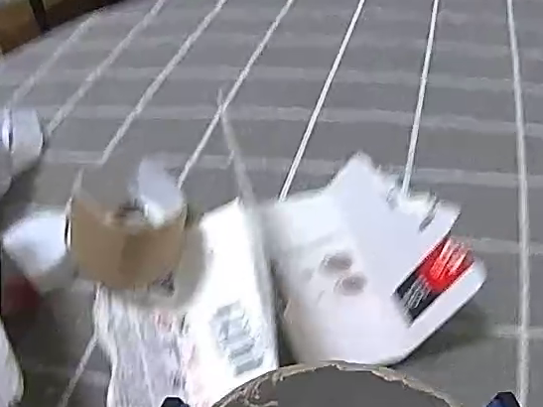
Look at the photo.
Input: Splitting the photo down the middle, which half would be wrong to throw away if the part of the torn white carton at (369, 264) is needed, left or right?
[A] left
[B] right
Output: [B] right
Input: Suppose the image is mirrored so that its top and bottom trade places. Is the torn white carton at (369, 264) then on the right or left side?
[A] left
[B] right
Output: [B] right
